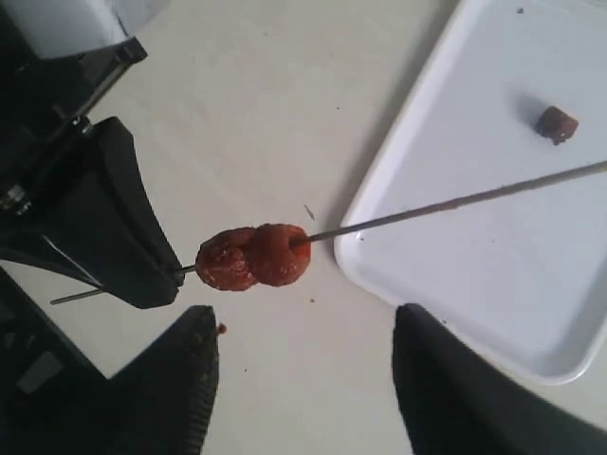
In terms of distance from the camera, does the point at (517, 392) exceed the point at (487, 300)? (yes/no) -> no
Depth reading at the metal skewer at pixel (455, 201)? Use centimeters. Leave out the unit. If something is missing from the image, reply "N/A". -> 36
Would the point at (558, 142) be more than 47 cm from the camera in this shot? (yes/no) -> no
